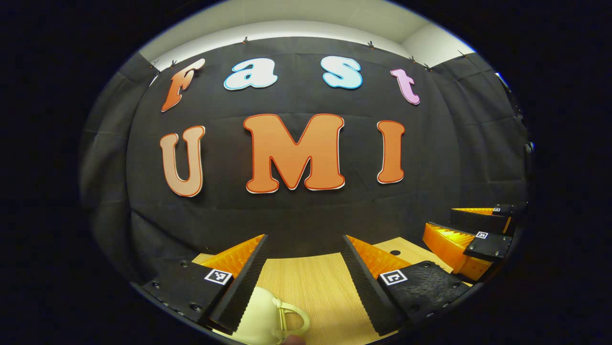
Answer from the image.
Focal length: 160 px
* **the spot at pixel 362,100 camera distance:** 58.3 cm
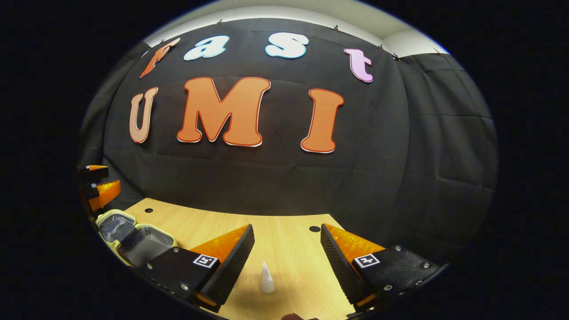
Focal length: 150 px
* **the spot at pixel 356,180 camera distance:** 62.2 cm
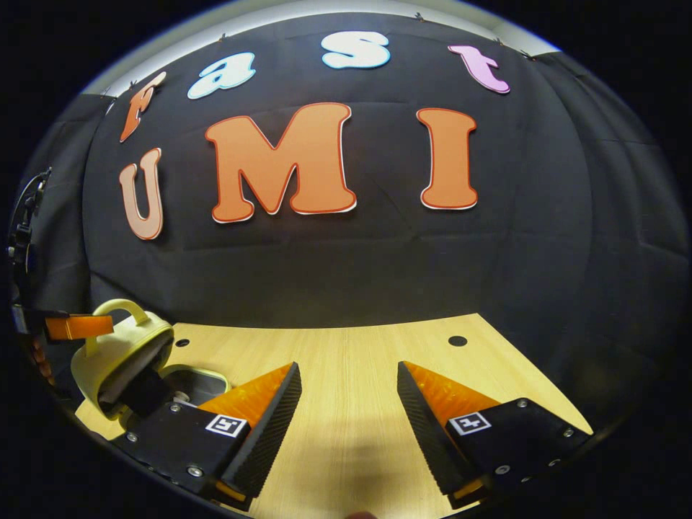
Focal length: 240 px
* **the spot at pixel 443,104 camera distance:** 38.9 cm
